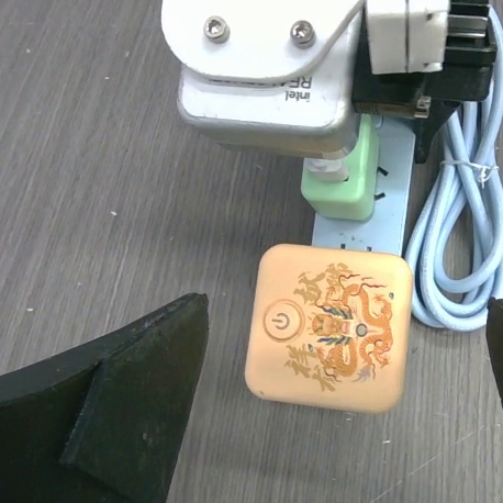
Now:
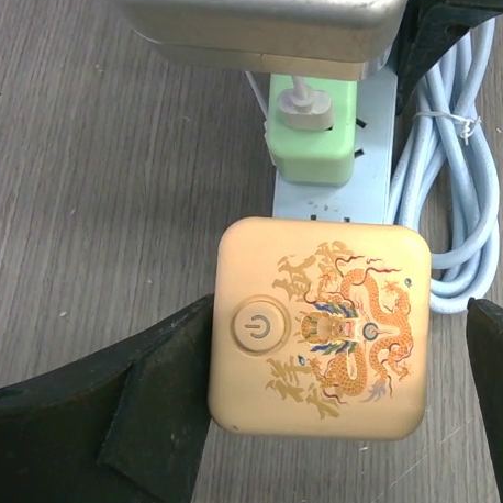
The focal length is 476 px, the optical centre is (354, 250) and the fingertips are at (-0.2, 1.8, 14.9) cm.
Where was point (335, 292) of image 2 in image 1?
[337, 299]
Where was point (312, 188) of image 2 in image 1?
[344, 223]
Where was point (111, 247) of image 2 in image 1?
[197, 266]
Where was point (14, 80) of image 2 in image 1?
[137, 140]
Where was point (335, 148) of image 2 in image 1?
[351, 194]
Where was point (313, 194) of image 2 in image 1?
[344, 228]
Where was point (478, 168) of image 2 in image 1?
[493, 207]
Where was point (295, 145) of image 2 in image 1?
[320, 192]
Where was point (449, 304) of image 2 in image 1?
[465, 323]
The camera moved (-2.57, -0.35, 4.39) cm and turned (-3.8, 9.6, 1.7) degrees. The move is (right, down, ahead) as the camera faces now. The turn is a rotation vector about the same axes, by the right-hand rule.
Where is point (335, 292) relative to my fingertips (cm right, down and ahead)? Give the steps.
In image 1: (337, 299)
Lens distortion: small
With the camera's turn undone = (337, 299) rotated by (3.8, -9.6, -1.7) degrees = (257, 270)
Shift in x = 257 − 335 = -78 px
Pixels from centre = 257 − 354 = -97 px
Depth = (focal length × move right − pixels from centre × move ahead) ÷ shift = (476 × (-2.57) − (-97) × 4.39) ÷ (-78) = (-1223.32 − (-425.83)) ÷ (-78) = -797.49 ÷ (-78) = 10.2 cm
Right of the camera = (x − centre x) × depth ÷ focal length = (335 − 354) × 10.2 ÷ 476 = -0.4 cm
Down from the camera = (y − centre y) × depth ÷ focal length = (292 − 250) × 10.2 ÷ 476 = 0.9 cm
Offset = (right, down, depth) − fingertips = (-0.4, 0.9, 10.2) − (-0.2, 1.8, 14.9) = (-0.2, -0.9, -4.7) cm
Would closing now pinch that exact spot? no
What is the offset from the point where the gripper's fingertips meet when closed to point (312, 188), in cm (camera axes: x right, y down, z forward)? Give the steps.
In image 1: (344, 223)
Lens distortion: small
With the camera's turn undone = (344, 223) rotated by (3.8, -9.6, -1.7) degrees = (262, 192)
Shift in x = 262 − 312 = -50 px
Pixels from centre = 262 − 354 = -92 px
Depth = (focal length × move right − pixels from centre × move ahead) ÷ shift = (476 × (-2.57) − (-92) × 4.39) ÷ (-50) = (-1223.32 − (-403.88)) ÷ (-50) = -819.44 ÷ (-50) = 16.4 cm
Right of the camera = (x − centre x) × depth ÷ focal length = (312 − 354) × 16.4 ÷ 476 = -1.4 cm
Down from the camera = (y − centre y) × depth ÷ focal length = (188 − 250) × 16.4 ÷ 476 = -2.1 cm
Offset = (right, down, depth) − fingertips = (-1.4, -2.1, 16.4) − (-0.2, 1.8, 14.9) = (-1.2, -3.9, 1.5) cm
Would closing now pinch that exact spot? no
